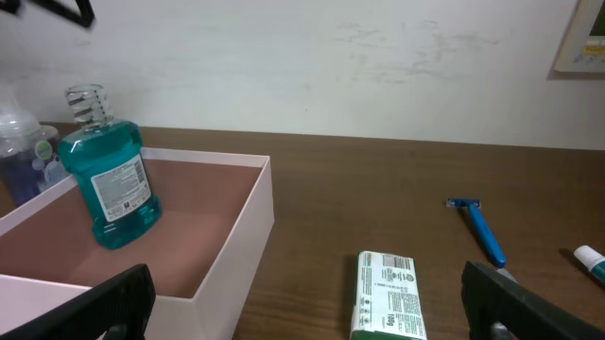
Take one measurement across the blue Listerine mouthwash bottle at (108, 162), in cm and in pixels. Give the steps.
Actual size ≈ 17.4 cm
Endpoints: (75, 87), (140, 235)
Size in pixels = √((140 − 75)² + (235 − 87)²) = 162 px
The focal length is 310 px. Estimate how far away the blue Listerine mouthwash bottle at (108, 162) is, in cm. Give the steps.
Depth = focal length × actual size ÷ size in pixels = 310 × 17.4 ÷ 162 = 33.3 cm
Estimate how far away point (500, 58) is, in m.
0.526
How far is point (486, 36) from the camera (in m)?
0.514
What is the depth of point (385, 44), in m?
0.544
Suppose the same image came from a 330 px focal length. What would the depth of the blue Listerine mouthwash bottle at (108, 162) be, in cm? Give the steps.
Depth = focal length × actual size ÷ size in pixels = 330 × 17.4 ÷ 162 = 35.4 cm
